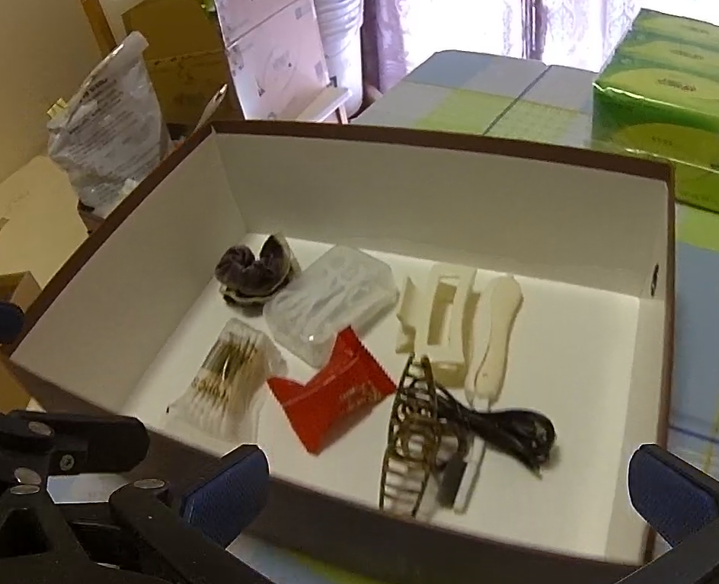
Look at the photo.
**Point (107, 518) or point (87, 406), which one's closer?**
Point (107, 518).

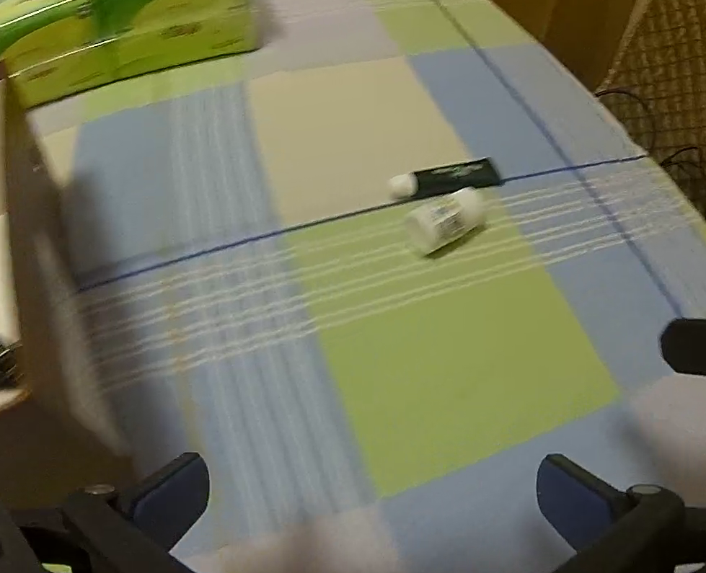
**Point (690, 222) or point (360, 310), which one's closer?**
Point (360, 310).

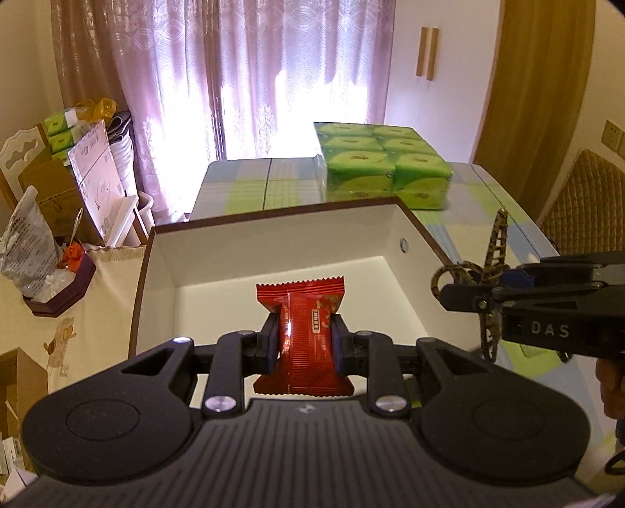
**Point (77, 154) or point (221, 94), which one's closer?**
Point (77, 154).

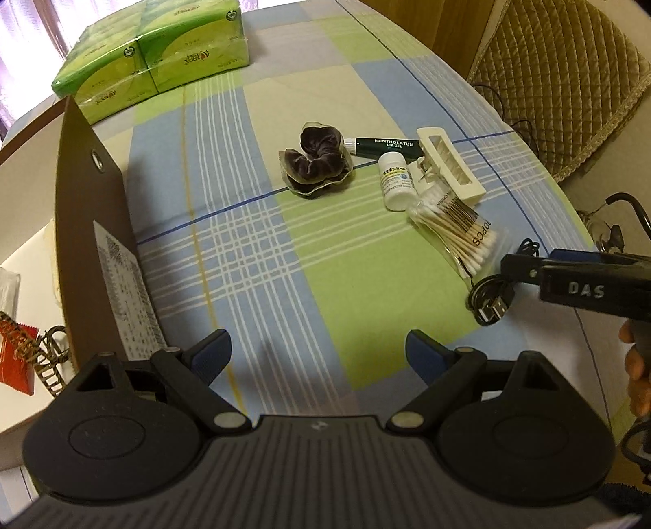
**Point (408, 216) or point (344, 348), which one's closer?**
Point (344, 348).

